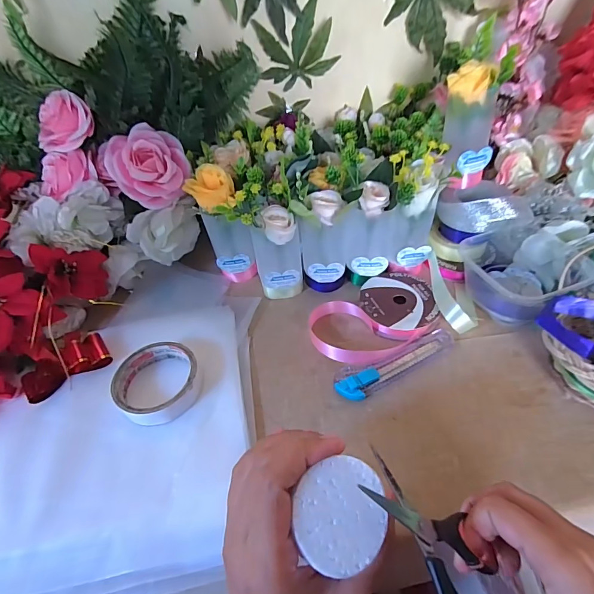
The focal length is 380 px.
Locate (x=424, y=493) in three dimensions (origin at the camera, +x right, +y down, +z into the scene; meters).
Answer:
(0.107, 0.164, 0.320)

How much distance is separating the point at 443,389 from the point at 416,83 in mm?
426

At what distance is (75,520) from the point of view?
0.320 m

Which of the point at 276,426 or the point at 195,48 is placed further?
the point at 195,48

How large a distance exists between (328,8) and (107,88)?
28.5cm

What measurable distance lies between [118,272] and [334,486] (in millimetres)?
416

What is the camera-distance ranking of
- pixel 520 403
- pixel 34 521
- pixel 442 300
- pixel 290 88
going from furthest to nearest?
pixel 290 88 → pixel 442 300 → pixel 520 403 → pixel 34 521

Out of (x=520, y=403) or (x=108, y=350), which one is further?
(x=108, y=350)

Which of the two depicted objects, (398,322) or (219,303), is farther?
(219,303)

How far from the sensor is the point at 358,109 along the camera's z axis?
1.830ft

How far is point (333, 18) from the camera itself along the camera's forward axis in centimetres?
48.3

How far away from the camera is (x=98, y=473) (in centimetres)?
34.5

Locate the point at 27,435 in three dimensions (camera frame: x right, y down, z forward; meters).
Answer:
(-0.272, 0.140, 0.386)

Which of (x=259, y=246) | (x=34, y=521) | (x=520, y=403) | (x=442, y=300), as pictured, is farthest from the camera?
(x=259, y=246)

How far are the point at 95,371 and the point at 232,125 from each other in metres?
0.334

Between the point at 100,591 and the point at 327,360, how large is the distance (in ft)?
0.895

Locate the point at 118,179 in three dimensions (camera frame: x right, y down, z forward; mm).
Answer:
(-215, -141, 461)

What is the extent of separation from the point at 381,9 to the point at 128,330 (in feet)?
1.675

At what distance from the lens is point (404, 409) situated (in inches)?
14.90

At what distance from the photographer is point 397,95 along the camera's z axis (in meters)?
0.538

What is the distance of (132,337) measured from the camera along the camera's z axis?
459mm

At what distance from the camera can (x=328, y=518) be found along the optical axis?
0.608 feet

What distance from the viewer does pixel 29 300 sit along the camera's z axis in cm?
43.5
